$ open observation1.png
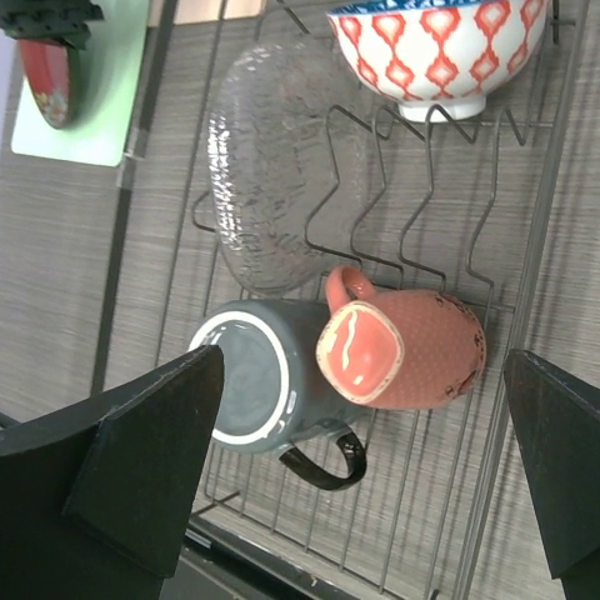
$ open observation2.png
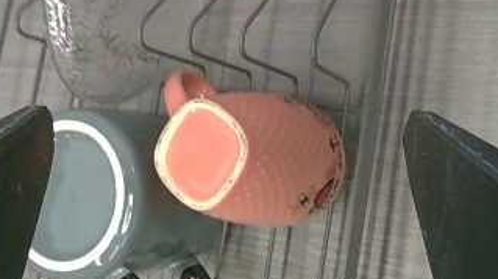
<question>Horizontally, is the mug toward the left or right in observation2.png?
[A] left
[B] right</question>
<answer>[A]</answer>
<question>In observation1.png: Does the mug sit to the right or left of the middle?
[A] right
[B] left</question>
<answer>[A]</answer>
